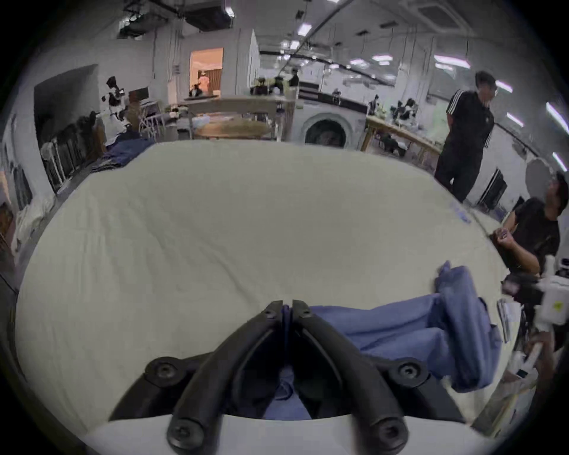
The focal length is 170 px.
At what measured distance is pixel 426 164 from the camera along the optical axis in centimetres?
326.0

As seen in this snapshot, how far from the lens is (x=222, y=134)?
1.181 metres

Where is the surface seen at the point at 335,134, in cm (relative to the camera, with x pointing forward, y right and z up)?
(119.6, 41.1, 75.6)

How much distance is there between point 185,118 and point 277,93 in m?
1.956

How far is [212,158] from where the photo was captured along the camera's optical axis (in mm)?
501

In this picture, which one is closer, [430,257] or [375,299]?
[375,299]

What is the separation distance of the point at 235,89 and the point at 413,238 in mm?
6113

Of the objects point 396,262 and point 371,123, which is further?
point 371,123

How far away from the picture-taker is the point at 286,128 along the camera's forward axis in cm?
124.1

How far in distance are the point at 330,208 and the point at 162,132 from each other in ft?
14.248

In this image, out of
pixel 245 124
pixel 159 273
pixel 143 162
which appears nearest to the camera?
pixel 159 273

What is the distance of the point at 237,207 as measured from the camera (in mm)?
333

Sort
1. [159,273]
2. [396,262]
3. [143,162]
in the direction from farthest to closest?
[143,162]
[396,262]
[159,273]

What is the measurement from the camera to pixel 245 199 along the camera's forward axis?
35.4 centimetres

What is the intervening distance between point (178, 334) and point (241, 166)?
17.38 inches

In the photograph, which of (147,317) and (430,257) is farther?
(430,257)

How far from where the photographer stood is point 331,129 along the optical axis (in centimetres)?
115.9

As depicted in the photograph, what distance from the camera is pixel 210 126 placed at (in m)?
1.395

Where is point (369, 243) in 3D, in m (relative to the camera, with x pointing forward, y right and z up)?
(0.312, 0.171, -0.030)

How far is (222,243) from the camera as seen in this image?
0.262m

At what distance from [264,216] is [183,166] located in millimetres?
340

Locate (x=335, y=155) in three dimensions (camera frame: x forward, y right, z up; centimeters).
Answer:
(67.9, 22.5, 32.1)

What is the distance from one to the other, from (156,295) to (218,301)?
95mm
